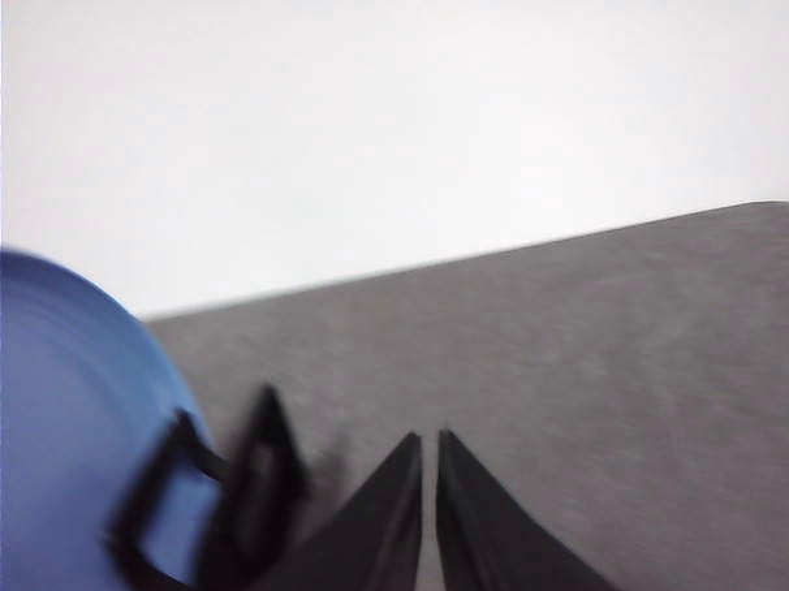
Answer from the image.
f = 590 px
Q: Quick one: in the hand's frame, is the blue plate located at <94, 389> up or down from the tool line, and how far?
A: 96mm down.
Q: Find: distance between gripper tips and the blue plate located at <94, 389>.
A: 295mm.
